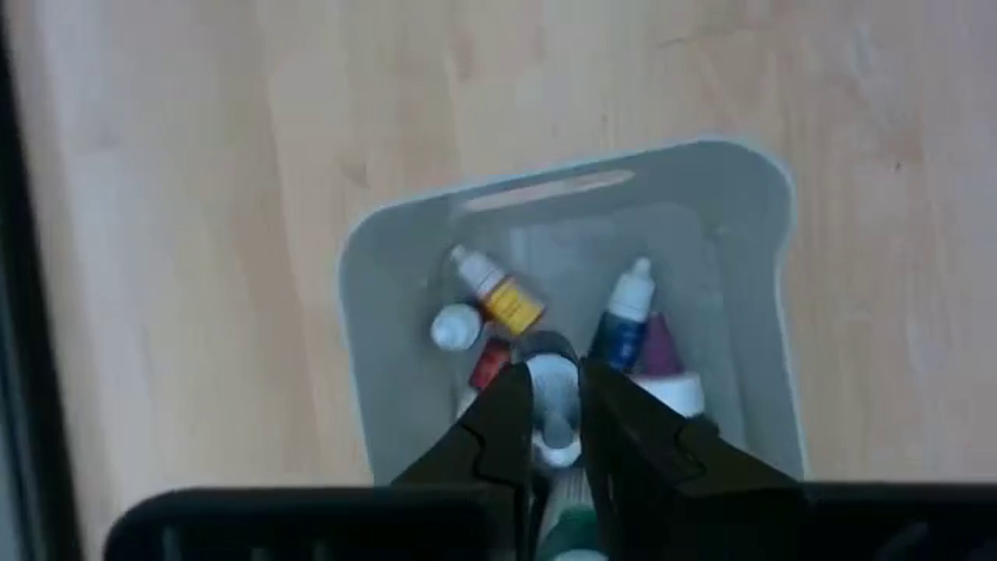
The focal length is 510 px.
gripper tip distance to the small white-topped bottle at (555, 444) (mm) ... 15
